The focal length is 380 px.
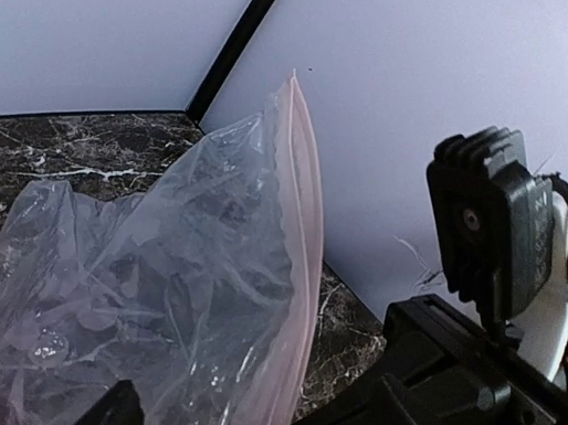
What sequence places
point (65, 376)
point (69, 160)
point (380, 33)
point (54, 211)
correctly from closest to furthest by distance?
1. point (65, 376)
2. point (54, 211)
3. point (69, 160)
4. point (380, 33)

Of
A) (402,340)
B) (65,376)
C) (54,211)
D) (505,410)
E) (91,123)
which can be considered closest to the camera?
(505,410)

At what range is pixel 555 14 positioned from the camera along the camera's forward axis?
44.8cm

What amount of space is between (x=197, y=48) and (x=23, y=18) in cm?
36.7

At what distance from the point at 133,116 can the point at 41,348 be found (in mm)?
481

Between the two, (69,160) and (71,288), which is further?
(69,160)

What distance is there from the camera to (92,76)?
1.798 feet

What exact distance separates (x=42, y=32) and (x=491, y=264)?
576mm

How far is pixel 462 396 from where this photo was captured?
0.346 ft

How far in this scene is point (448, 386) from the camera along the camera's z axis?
0.111 meters

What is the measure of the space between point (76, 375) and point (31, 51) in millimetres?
443

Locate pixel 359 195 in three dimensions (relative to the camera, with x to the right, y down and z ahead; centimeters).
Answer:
(14.0, -3.0, 69.2)

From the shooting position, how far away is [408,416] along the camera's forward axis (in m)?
0.073

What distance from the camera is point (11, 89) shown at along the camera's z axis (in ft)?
1.444

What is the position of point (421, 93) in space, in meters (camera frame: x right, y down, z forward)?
(0.239, -0.201, 0.601)

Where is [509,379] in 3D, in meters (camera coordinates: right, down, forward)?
(0.083, 0.060, 0.112)

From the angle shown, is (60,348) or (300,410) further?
(300,410)

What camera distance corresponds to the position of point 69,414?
0.830 feet

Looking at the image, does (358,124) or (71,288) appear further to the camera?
(358,124)

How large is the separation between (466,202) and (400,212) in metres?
0.581

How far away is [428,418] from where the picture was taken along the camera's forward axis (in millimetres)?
70

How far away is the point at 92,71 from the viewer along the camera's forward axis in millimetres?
541

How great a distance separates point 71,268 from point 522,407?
389 mm
